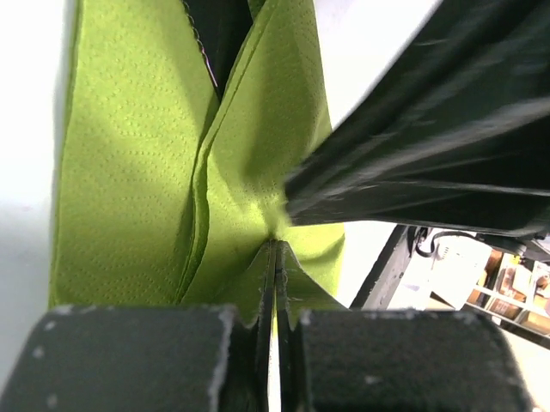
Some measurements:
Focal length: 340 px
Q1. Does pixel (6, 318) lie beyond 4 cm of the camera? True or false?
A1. true

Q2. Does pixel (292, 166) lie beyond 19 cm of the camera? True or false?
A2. false

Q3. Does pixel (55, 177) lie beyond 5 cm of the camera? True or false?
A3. true

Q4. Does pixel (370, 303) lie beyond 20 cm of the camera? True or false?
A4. true

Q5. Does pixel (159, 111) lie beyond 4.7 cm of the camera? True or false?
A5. true

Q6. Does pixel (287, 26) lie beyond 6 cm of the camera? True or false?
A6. true

